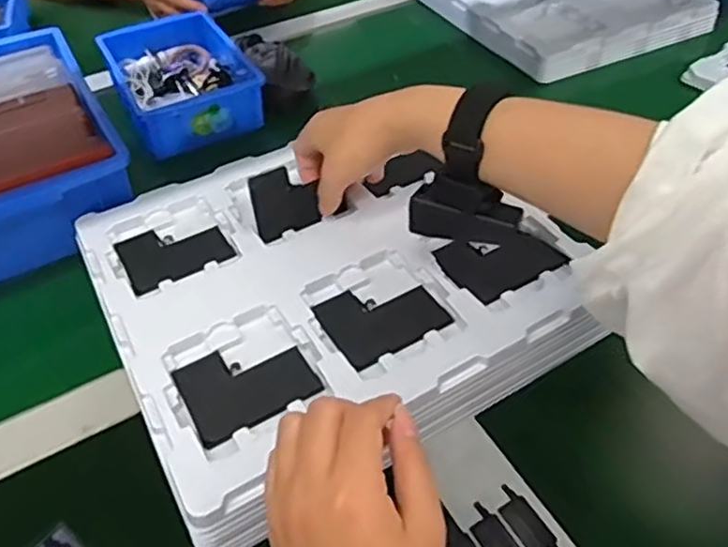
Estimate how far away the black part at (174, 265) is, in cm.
51.3
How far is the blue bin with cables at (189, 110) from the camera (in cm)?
74.6
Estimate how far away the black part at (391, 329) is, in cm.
45.3
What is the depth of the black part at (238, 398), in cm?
41.6
